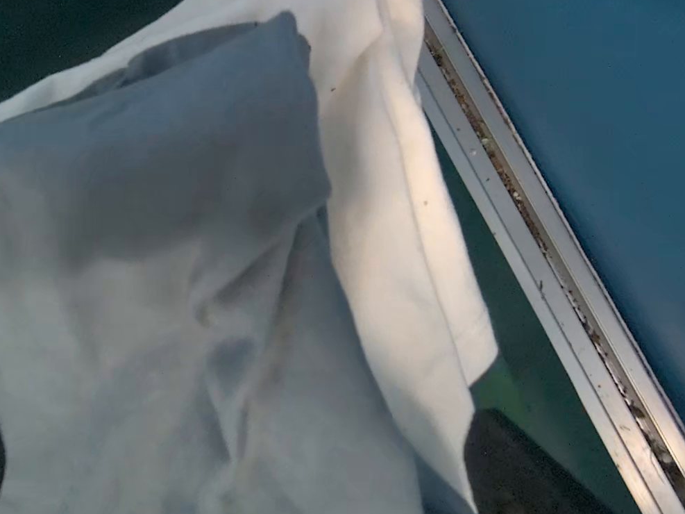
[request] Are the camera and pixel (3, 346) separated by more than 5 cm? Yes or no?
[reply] Yes
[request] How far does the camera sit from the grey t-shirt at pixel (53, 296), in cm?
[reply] About 12.0 cm
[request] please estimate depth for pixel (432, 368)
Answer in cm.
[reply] About 19.4 cm
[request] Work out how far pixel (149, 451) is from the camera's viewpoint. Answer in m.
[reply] About 0.144 m
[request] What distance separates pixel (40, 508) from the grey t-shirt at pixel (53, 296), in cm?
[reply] About 7.5 cm
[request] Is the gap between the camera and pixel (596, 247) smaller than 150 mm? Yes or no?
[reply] No
